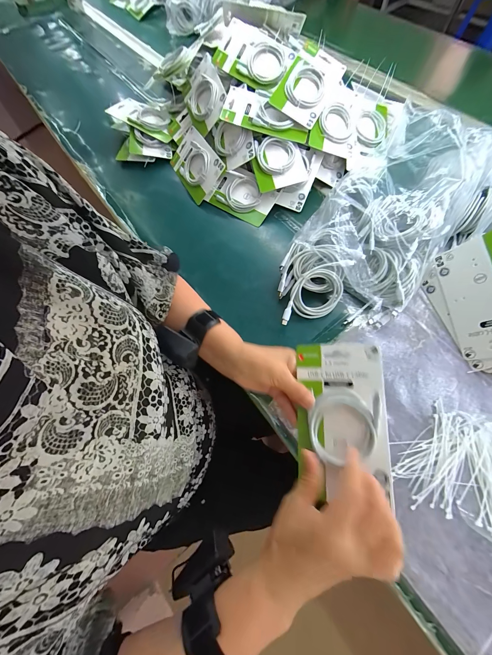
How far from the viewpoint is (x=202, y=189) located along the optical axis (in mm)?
556

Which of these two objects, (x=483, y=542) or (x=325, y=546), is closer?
(x=325, y=546)

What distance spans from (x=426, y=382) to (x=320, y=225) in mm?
317

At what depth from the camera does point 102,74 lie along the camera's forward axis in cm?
95.5

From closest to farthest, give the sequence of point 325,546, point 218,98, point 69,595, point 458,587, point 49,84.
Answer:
1. point 69,595
2. point 325,546
3. point 458,587
4. point 218,98
5. point 49,84

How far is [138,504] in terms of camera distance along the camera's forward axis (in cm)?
20.4

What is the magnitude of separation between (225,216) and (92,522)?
1.793 ft

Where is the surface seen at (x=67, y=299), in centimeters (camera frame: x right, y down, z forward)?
(-13.6, -2.1, 18.9)

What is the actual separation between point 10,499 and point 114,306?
0.469 feet

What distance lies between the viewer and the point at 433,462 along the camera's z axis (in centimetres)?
33.3

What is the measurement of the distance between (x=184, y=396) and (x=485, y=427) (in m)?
0.418

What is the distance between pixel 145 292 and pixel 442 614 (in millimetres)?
504

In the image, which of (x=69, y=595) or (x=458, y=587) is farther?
(x=458, y=587)

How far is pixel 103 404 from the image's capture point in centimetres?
20.7

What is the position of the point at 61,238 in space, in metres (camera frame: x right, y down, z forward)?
(-0.147, -0.071, 0.198)

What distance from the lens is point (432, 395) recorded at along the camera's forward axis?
1.228 ft

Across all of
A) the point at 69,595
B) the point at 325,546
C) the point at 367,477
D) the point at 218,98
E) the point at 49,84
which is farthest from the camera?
the point at 49,84

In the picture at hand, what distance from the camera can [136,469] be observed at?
20.9 cm

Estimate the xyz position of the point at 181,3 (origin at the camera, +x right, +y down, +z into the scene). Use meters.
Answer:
(-0.228, -1.144, 0.876)

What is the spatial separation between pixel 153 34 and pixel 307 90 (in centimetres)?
94.7

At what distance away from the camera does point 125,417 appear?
0.725ft

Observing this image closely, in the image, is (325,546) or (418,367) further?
(418,367)

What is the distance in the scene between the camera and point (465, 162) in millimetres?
422
